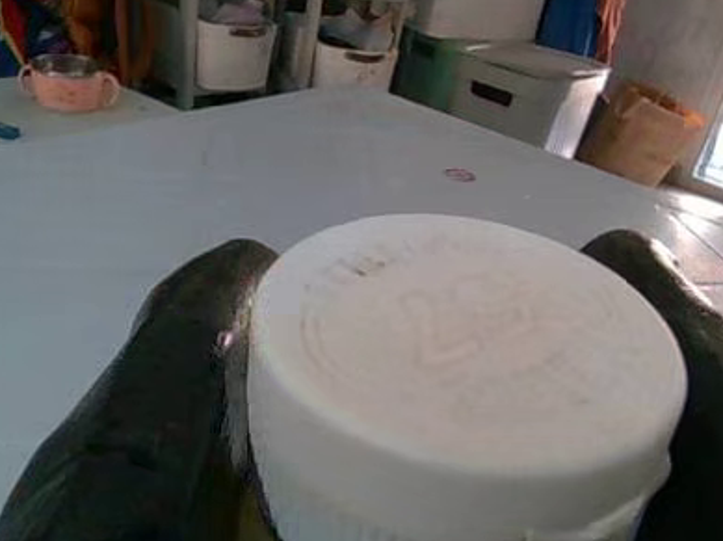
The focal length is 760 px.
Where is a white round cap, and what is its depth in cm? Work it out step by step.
Position in the image: (467, 393)
Edge pixels: (248, 378), (667, 470)
Span in the image = sqrt((667 - 248)^2 + (470 - 378)^2) = 429 px
Real span ≈ 3.5 cm
Distance from the camera = focal length * real span / span in the image = 760 * 3.5 / 429 = 6.2 cm
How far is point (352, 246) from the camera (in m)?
0.075
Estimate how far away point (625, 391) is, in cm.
6.1
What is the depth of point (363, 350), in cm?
6.2
